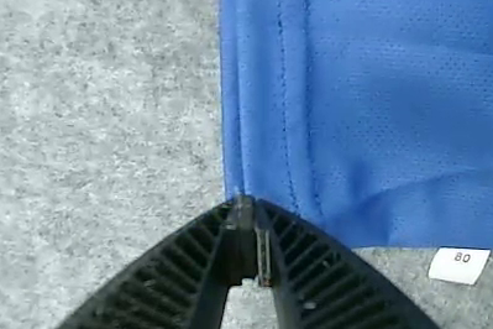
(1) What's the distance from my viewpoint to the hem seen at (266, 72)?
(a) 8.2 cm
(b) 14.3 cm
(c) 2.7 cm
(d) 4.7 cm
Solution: b
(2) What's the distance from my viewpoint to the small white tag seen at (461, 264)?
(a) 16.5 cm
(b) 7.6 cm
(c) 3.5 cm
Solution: a
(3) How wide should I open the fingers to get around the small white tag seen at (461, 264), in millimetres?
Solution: 10 mm.
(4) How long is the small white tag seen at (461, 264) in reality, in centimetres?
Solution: 1.5 cm.
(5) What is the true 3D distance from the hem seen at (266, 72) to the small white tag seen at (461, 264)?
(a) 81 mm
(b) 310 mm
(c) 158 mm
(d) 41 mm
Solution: a
